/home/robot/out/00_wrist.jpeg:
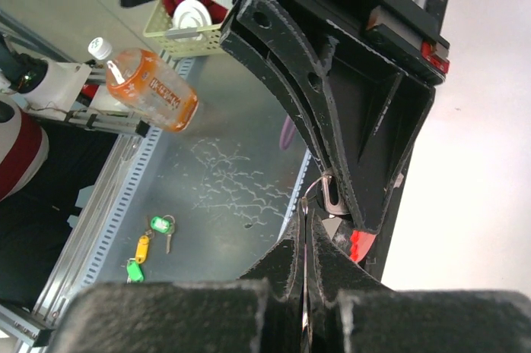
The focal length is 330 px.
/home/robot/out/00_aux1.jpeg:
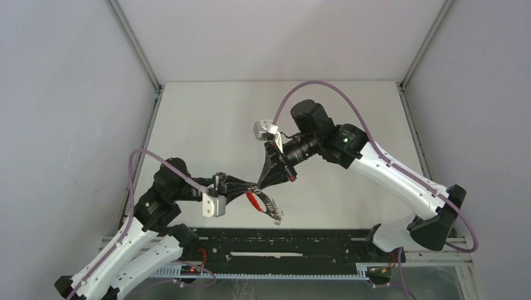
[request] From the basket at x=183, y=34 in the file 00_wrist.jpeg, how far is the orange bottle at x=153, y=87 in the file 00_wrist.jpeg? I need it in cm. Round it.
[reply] approximately 15cm
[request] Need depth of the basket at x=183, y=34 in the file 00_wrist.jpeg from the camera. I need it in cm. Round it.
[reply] approximately 63cm
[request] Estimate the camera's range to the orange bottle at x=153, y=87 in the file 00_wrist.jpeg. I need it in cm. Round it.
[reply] approximately 55cm
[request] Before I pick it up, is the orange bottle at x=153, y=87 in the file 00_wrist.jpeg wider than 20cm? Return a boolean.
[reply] false
